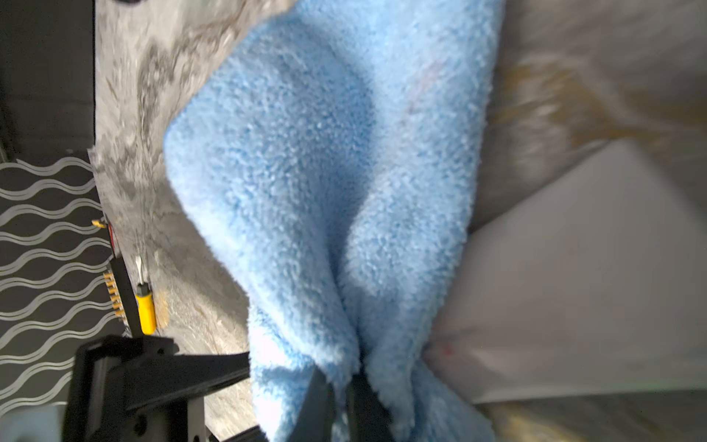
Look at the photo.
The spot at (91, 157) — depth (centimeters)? 46.9 centimeters
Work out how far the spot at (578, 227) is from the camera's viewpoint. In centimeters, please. 6.3 centimeters
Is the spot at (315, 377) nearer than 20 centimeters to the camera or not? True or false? true
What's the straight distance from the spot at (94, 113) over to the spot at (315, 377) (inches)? 20.5 inches
